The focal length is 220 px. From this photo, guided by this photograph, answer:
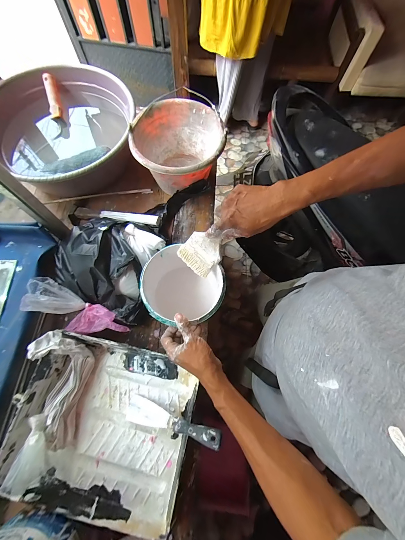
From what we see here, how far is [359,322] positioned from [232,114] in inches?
76.31

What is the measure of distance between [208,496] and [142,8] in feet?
8.233

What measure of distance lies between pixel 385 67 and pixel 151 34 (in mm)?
1517

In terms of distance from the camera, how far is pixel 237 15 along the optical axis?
1102 mm

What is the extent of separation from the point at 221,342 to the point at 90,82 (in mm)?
1220

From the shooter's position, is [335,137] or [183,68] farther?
[335,137]

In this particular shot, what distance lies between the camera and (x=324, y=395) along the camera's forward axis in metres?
0.256

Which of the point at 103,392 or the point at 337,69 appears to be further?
the point at 337,69

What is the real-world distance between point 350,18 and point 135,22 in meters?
1.360

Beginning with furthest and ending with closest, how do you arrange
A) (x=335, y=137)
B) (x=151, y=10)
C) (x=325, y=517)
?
1. (x=151, y=10)
2. (x=335, y=137)
3. (x=325, y=517)

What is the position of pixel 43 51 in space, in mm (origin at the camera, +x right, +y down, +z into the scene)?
(-1056, -1450, 1483)

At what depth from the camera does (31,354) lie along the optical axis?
46.2 centimetres

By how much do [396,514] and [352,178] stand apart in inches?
13.27

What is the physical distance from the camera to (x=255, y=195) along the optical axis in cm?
33.5

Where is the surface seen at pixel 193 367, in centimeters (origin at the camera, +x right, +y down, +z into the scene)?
(-1.5, 16.0, 36.8)

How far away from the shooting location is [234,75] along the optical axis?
4.415 ft

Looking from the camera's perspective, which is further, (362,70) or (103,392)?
(362,70)

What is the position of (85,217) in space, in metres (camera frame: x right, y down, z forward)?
(-0.343, -0.154, 0.653)

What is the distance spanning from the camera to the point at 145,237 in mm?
569

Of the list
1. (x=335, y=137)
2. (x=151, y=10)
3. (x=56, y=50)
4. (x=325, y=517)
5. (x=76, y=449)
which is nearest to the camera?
(x=325, y=517)

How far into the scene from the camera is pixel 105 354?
54.3cm

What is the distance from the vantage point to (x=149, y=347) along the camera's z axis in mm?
557

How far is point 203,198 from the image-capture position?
0.701 meters
